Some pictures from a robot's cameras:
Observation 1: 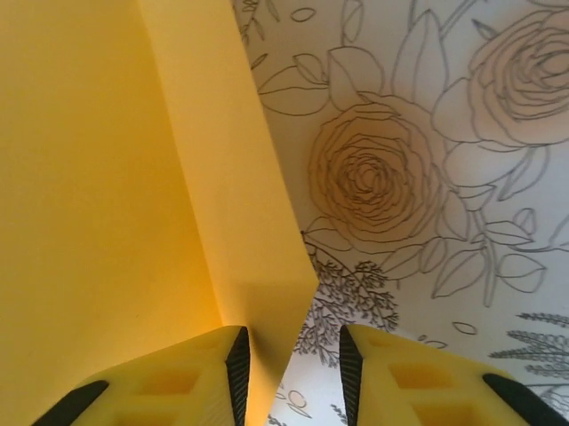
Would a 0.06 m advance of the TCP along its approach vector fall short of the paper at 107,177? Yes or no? no
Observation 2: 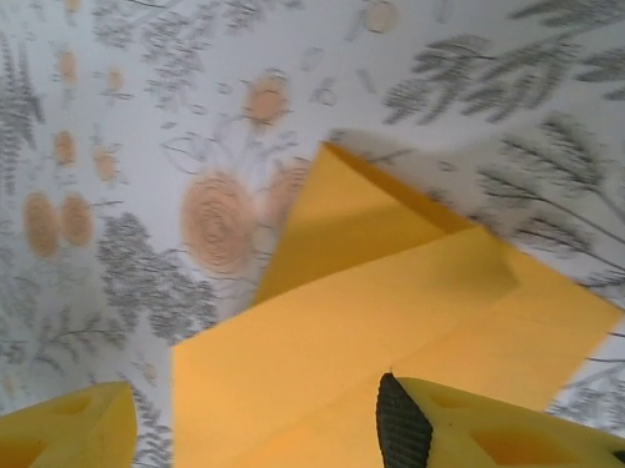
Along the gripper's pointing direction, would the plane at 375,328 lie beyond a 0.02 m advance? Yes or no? yes
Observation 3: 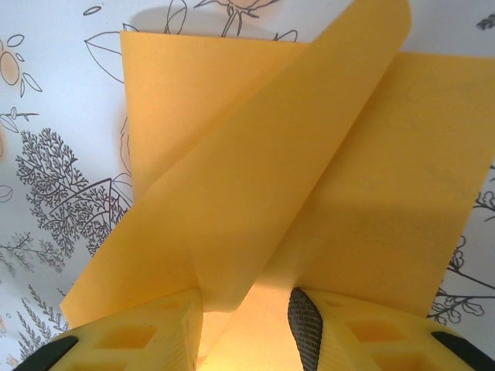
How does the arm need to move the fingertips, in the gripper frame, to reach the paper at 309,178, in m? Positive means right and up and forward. [0.014, 0.041, 0.000]
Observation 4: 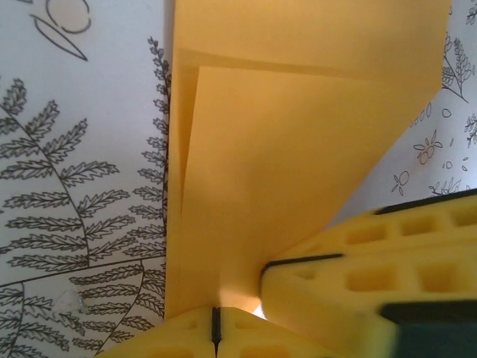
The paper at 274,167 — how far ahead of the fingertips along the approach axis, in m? 0.014
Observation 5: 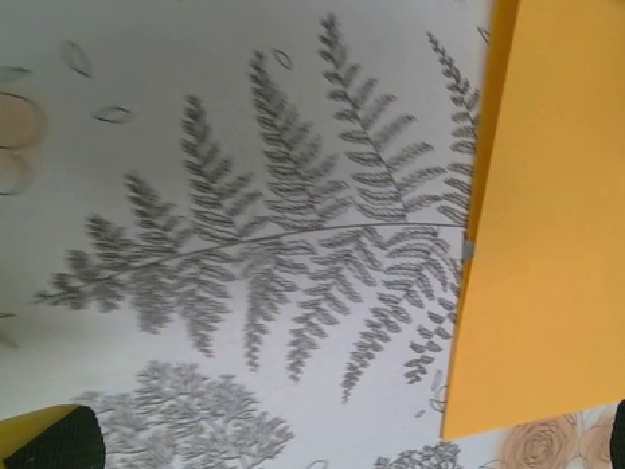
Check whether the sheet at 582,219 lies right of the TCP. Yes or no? yes
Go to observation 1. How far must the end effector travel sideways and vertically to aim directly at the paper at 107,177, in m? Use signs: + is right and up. [-0.058, 0.035]
